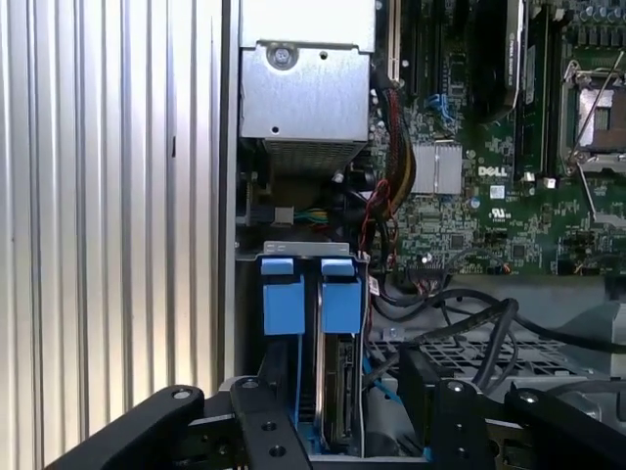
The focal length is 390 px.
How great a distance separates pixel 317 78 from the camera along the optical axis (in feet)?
0.615

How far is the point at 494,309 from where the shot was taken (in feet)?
1.108

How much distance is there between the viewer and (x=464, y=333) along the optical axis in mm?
354

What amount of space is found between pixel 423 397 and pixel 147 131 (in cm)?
32.3

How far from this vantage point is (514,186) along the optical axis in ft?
1.129

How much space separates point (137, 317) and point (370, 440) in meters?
0.224

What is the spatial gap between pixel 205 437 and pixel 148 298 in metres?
0.274

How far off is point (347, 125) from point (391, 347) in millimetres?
208

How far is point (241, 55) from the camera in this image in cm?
18.4

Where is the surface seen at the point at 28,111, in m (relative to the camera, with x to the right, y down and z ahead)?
(-0.243, -0.111, 0.329)

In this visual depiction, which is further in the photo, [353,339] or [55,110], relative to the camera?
[55,110]

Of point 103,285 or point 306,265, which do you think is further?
point 103,285

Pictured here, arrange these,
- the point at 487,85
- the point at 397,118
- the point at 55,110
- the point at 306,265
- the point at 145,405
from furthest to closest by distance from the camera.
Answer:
the point at 55,110 > the point at 487,85 > the point at 397,118 > the point at 306,265 > the point at 145,405

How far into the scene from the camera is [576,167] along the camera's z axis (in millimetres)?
341

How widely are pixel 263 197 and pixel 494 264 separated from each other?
226mm

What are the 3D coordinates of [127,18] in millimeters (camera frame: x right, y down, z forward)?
(-162, -194, 335)

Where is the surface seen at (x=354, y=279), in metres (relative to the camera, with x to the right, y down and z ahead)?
(0.022, 0.021, 0.204)

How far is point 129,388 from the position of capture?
344 millimetres

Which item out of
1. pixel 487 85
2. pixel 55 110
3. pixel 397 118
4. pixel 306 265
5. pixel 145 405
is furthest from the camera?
pixel 55 110

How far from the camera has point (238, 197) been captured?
0.208 metres

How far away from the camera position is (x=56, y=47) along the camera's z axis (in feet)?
1.082

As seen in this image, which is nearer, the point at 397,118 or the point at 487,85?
the point at 397,118
